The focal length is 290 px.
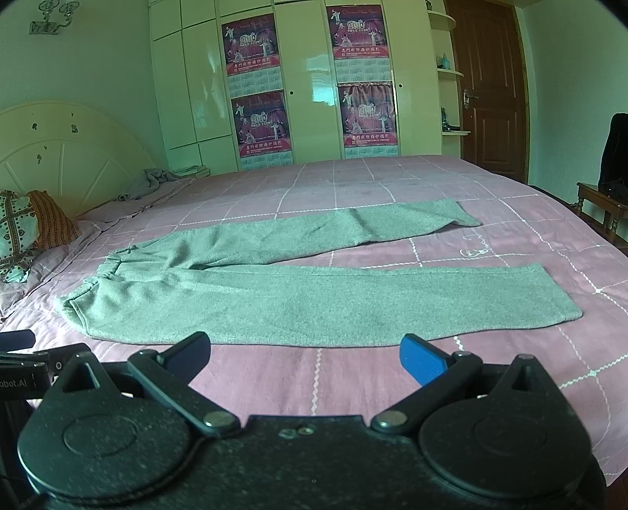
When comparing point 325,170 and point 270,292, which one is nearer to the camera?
point 270,292

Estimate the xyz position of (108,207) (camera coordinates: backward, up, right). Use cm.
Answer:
(-104.9, 25.0, -84.1)

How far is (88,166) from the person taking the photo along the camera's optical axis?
1.12 meters

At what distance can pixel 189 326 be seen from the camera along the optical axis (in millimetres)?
360

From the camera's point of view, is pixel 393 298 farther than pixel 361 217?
No

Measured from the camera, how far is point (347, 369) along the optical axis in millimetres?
267

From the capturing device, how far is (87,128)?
42.49 inches

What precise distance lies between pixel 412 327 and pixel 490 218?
40.0 centimetres

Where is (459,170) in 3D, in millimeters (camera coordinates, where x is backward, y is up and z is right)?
(-937, 351, 569)

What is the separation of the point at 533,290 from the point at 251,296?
401 millimetres

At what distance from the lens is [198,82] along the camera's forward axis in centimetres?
165.8

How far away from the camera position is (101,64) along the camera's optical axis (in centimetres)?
107.7

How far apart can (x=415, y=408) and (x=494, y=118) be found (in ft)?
9.27

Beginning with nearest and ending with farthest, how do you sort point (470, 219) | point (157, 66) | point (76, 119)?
1. point (470, 219)
2. point (76, 119)
3. point (157, 66)

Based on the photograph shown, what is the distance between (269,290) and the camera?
423 mm

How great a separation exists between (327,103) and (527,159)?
6.530 feet

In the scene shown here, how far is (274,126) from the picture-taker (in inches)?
71.34

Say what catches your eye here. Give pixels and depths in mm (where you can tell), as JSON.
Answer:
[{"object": "dark wooden door", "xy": [491, 86], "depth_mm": 1805}, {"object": "cream headboard", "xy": [67, 157], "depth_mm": 969}, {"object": "pale wardrobe", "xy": [306, 79], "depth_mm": 1638}, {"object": "cuff", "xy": [557, 294]}]
